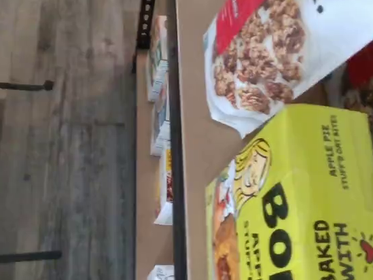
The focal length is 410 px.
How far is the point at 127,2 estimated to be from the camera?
52.59 inches

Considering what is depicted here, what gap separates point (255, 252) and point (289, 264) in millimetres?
39

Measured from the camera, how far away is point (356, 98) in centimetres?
36.1

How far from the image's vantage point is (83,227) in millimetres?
1013

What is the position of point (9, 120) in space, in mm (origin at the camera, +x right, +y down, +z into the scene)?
(-468, -51, 1099)

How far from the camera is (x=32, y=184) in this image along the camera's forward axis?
1035mm

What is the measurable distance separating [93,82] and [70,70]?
0.234 ft

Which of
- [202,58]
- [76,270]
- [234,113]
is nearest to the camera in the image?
[234,113]

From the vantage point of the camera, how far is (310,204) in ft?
0.631

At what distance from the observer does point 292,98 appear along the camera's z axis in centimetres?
30.2

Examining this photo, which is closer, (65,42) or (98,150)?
(98,150)

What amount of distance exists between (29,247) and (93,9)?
2.435 feet

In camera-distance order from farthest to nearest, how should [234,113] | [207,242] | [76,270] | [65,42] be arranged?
[65,42], [76,270], [234,113], [207,242]

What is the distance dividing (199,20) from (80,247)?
0.736m

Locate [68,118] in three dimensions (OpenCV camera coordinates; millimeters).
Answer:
(-321, -60, 1129)

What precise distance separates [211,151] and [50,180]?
30.77 inches

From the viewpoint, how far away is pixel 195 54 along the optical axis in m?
0.406

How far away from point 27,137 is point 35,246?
11.25 inches

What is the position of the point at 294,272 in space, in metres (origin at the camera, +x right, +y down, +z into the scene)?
(0.049, 0.060, 0.186)

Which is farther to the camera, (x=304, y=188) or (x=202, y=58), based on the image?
(x=202, y=58)

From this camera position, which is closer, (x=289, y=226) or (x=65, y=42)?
(x=289, y=226)

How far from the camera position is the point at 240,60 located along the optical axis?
1.059ft

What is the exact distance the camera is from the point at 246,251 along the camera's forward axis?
23.8 cm
